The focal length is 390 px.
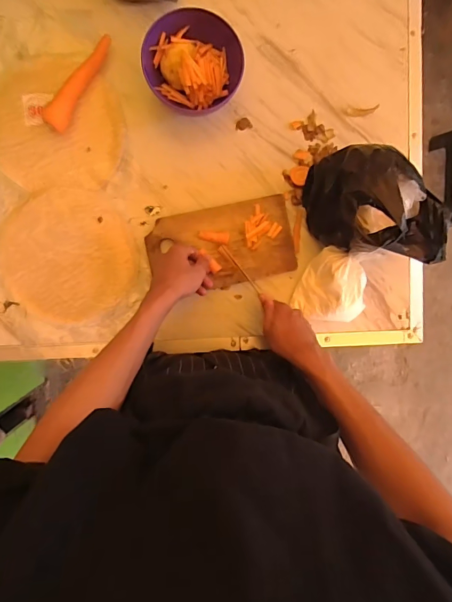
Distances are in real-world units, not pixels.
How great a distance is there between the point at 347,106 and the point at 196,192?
0.995ft

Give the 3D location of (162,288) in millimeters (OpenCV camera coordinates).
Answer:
(-84, -17, 526)

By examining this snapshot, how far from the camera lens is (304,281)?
67.9cm

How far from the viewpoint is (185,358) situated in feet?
1.909

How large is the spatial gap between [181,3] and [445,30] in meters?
1.215

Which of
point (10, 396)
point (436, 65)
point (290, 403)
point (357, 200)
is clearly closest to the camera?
point (290, 403)

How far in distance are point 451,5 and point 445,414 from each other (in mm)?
1480

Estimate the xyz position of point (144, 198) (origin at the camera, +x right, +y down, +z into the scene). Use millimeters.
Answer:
(-138, -172, 662)

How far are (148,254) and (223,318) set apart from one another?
0.167 m

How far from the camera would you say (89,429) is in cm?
33.0

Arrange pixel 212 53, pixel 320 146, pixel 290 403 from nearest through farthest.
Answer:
pixel 290 403 → pixel 212 53 → pixel 320 146

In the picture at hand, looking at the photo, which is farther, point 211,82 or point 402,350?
point 402,350

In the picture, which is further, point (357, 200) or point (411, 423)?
point (411, 423)

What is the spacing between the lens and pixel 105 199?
25.71 inches

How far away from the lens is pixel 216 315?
27.08 inches

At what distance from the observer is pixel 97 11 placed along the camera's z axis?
63.7 cm

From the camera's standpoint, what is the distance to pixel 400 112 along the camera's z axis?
694 millimetres

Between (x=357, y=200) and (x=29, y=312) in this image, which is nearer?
(x=357, y=200)

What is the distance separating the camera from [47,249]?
643 millimetres

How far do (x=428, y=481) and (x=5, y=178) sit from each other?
71.6 centimetres

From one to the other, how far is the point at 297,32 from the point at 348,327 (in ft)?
1.691

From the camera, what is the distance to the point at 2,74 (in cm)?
63.3

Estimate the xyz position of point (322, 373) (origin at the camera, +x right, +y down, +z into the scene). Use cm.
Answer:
(12.9, 9.7, 52.8)
